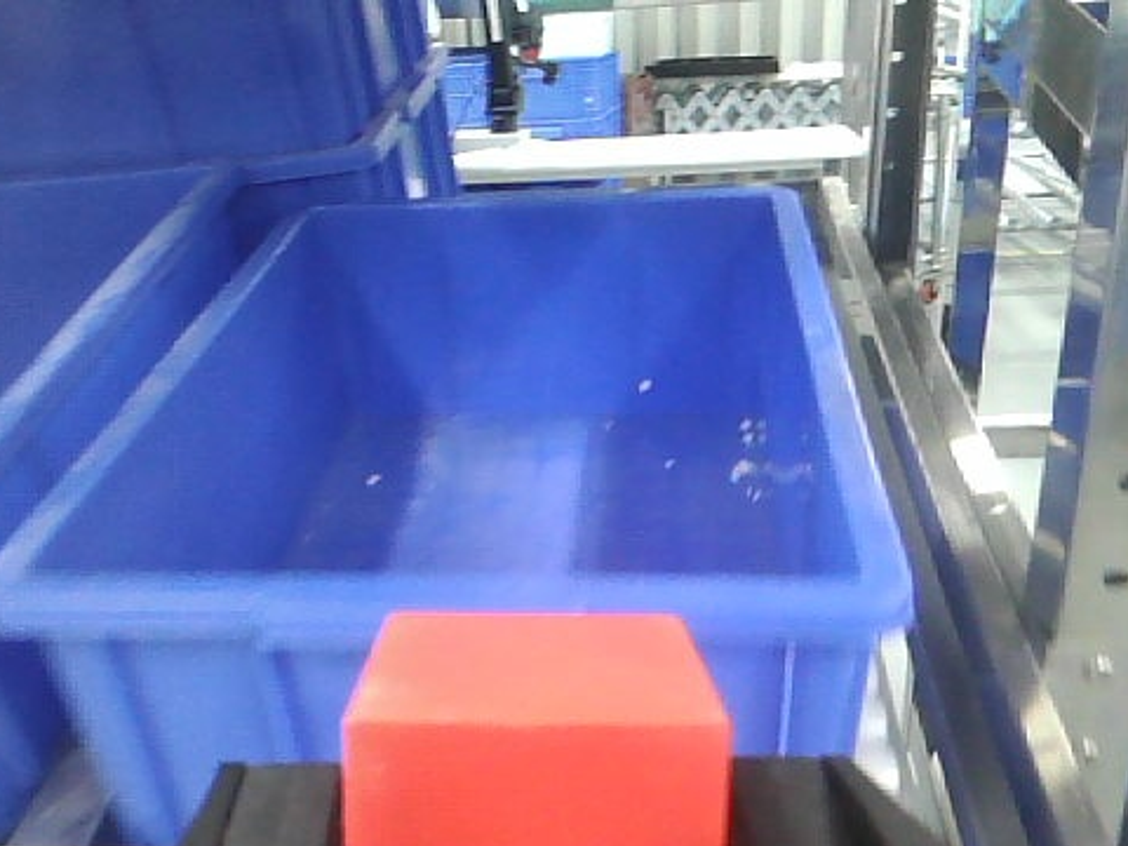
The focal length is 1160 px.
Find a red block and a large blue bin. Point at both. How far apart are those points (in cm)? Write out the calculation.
Red block: pixel (539, 757), depth ≈ 10.0 cm
Large blue bin: pixel (534, 400), depth ≈ 90.8 cm
Offset across the image ≈ 11.7 cm
Depth offset = 90.8 − 10.0 = 80.8 cm
Distance = √(offset across the image² + depth offset²) = √(11.7² + 80.8²) = 81.6 cm
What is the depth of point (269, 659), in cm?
47.5
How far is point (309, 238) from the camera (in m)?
0.835
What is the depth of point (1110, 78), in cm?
46.9
